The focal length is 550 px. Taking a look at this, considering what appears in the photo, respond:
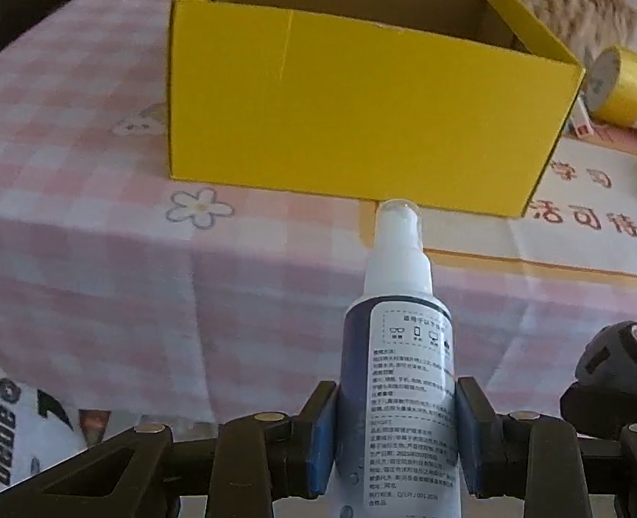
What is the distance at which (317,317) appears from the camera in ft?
1.051

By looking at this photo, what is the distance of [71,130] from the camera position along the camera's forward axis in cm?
35.7

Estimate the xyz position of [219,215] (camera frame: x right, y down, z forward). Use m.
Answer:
(-0.057, -0.025, 0.314)

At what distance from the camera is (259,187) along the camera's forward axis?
338 mm

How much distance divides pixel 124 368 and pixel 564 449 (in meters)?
0.350

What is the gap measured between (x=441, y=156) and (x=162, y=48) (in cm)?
29.8

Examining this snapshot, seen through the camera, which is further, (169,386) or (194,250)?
(169,386)

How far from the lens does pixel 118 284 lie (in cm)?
31.6

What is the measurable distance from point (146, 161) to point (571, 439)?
0.317 m

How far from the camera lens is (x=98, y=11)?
1.727ft

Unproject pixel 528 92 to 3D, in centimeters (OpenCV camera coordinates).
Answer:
(11.7, -9.5, 28.5)

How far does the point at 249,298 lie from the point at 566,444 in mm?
246

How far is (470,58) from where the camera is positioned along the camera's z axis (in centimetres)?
27.3

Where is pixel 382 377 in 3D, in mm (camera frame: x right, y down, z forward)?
(15, 28, 127)

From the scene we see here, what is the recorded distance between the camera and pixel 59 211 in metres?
0.299

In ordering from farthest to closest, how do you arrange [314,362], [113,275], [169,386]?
[169,386], [314,362], [113,275]

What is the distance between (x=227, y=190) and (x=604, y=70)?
0.408 meters

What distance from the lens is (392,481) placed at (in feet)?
0.359

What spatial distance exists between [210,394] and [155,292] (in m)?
0.108

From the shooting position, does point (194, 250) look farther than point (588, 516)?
Yes

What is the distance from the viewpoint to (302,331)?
0.331 meters

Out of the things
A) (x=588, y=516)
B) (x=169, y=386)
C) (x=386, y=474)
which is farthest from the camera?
(x=169, y=386)
